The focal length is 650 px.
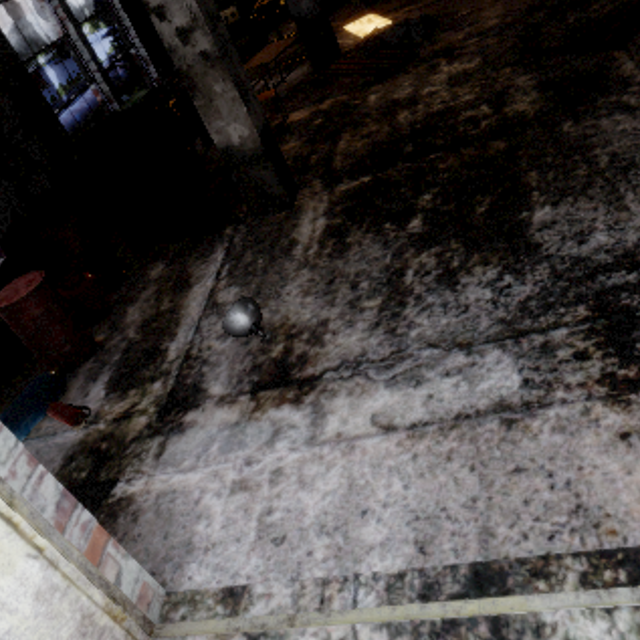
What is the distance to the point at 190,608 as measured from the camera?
13.3ft

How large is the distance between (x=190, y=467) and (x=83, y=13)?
54.1 m

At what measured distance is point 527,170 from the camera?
672cm

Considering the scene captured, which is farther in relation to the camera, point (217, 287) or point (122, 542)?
point (217, 287)

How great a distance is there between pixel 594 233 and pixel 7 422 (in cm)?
570

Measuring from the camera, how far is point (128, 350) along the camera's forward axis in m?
7.04

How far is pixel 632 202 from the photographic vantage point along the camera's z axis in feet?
18.4

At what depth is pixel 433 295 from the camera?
5.66 m

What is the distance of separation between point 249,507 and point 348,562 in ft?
3.12

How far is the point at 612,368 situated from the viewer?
4278 mm

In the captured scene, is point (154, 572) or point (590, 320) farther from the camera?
point (590, 320)

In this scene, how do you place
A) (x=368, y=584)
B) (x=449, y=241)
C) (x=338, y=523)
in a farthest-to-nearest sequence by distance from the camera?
(x=449, y=241) > (x=338, y=523) > (x=368, y=584)

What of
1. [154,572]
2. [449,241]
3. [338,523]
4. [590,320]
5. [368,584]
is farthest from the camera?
[449,241]

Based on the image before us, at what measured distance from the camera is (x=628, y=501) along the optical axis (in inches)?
139

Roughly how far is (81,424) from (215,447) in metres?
1.66

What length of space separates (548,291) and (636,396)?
1308mm

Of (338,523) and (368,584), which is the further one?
(338,523)

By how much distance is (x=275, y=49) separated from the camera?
39.6 ft

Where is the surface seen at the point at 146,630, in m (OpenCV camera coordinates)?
(-1.08, 1.94, 3.94)

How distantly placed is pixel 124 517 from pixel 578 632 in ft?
10.9

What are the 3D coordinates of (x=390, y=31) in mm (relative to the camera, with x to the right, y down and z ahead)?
(1264, -5211, 11886)

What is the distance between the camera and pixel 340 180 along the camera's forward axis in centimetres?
836

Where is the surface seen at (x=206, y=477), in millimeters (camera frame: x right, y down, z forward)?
(-881, 1224, 4953)
